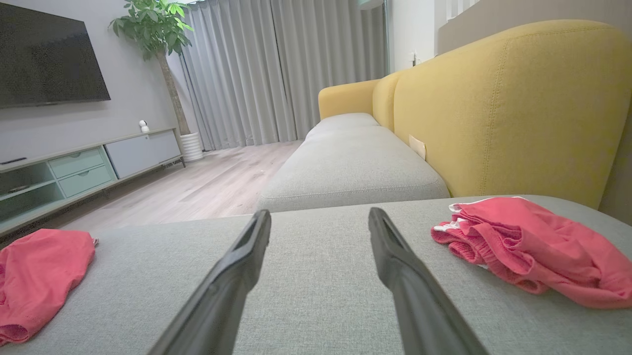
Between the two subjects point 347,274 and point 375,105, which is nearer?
point 347,274

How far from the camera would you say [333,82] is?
11.443ft

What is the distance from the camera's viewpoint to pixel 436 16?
58.13 inches

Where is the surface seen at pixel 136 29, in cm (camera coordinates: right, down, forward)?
(-201.5, -189.6, 262.4)

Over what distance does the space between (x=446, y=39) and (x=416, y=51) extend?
23.29 inches

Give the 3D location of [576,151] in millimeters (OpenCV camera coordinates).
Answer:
(549, -98, 488)

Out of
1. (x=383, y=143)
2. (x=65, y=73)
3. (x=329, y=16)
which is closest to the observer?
(x=383, y=143)

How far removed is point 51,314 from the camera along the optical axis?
11.37 inches

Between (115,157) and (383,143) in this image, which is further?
(115,157)

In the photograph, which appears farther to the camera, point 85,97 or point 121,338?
point 85,97

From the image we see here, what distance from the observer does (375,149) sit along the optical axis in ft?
3.12

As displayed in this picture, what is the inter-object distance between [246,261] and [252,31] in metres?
4.09

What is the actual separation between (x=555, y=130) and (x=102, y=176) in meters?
2.73

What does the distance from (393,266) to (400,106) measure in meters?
1.43

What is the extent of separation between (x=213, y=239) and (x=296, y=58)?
362.7 centimetres

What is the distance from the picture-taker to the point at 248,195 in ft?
5.67

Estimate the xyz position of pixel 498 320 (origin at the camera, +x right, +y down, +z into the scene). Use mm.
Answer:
(162, 109, 211)

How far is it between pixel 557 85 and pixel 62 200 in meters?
2.64

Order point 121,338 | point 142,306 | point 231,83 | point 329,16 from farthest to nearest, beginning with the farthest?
1. point 231,83
2. point 329,16
3. point 142,306
4. point 121,338

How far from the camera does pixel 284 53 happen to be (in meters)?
3.40

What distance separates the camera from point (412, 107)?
1.07 metres

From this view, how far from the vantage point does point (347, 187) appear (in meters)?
0.68

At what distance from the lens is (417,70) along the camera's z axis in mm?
1071
